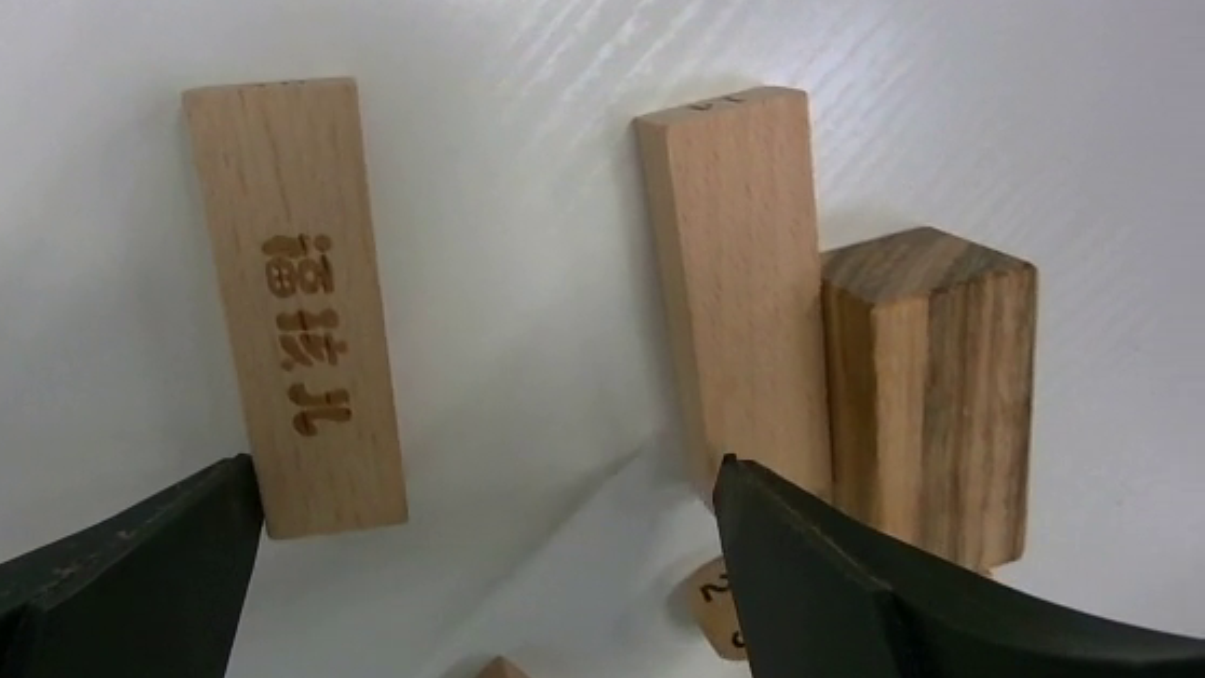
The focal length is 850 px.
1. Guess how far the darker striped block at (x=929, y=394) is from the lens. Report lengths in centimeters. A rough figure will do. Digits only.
14
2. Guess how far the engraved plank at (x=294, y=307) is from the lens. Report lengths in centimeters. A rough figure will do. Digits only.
13
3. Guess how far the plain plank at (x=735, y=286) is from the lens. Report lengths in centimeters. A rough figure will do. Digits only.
14
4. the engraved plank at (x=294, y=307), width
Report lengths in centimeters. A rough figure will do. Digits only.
2
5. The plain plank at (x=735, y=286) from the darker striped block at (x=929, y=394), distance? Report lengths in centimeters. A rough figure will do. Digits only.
4
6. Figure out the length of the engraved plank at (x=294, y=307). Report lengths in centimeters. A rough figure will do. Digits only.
7
